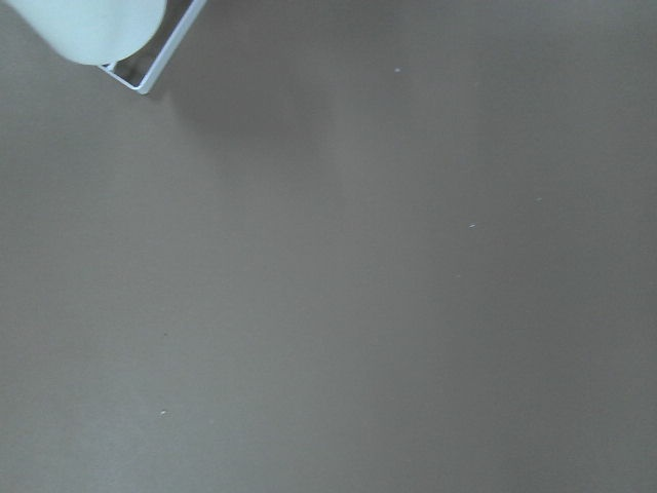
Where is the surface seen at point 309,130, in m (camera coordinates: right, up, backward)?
(-0.014, 0.088, -0.354)

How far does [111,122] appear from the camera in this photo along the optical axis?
34.5cm

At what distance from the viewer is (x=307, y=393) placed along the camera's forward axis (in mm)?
370

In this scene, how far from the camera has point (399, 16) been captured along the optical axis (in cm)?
35.1

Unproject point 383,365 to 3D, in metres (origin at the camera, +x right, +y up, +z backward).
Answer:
(0.042, -0.090, -0.371)

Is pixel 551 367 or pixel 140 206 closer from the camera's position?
pixel 140 206

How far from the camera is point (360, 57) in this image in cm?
35.1

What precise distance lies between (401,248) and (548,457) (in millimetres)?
210

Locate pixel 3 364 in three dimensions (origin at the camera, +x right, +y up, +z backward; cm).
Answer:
(-24.3, -8.6, -35.5)

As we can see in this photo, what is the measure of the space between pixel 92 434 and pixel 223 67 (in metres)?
0.29

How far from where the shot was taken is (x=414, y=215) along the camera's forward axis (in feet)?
1.19

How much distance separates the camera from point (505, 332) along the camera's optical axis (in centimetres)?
37.5

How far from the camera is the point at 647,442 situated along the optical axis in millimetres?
389

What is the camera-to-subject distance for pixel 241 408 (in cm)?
36.8

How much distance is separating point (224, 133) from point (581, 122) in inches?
10.65

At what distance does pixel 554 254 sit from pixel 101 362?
1.170 feet

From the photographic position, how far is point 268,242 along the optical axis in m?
0.36

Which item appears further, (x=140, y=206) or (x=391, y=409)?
(x=391, y=409)

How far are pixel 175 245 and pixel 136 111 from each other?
3.98 inches

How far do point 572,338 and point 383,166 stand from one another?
20.2cm
